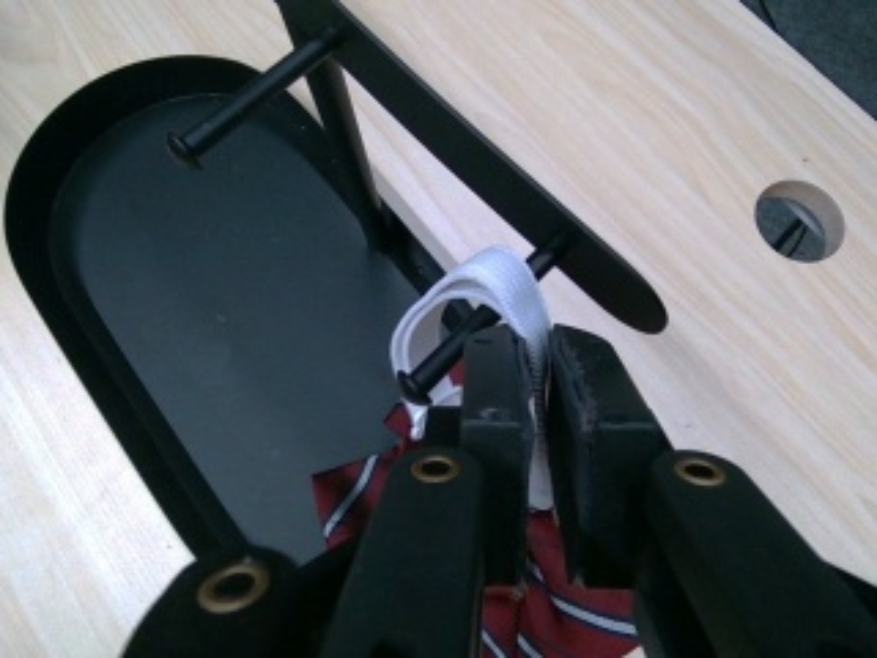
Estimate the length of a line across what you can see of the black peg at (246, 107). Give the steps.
Physical size ≈ 3.9 cm
Endpoints: (176, 155), (331, 51)
Size in the image = √((331 − 176)² + (155 − 51)²) = 187 px
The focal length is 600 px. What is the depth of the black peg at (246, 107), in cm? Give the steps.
Depth = focal length × physical size ÷ size in the image = 600 × 3.9 ÷ 187 = 12.5 cm
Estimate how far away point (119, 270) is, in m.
0.30
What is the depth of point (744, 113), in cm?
34.1
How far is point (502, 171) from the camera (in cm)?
11.1
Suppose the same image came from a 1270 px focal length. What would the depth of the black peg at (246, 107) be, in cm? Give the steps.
Depth = focal length × physical size ÷ size in the image = 1270 × 3.9 ÷ 187 = 26.5 cm
